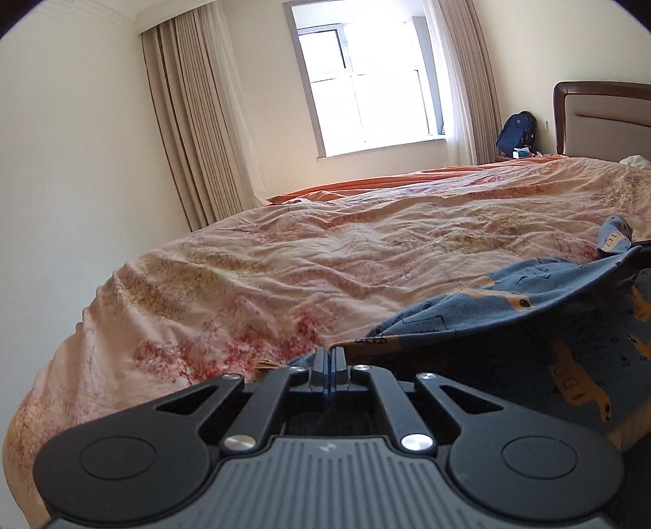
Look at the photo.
What's the camera depth reading for the blue backpack at <517, 132>? Use a full sentence.
The photo places the blue backpack at <517, 132> at a depth of 194 centimetres.
What's the camera depth reading for the surface at <408, 64>? Use a full sentence.
The photo places the surface at <408, 64> at a depth of 277 centimetres.
What's the camera depth reading for the orange sheet at <366, 182>? Use a full sentence.
The photo places the orange sheet at <366, 182> at a depth of 142 centimetres.
What's the camera depth reading for the surface at <204, 417>? Use a full sentence.
The photo places the surface at <204, 417> at a depth of 7 centimetres.
